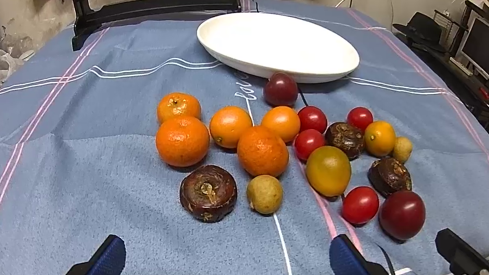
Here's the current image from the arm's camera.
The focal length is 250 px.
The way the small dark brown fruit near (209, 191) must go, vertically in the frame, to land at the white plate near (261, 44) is up.
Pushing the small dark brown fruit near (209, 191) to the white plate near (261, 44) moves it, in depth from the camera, farther
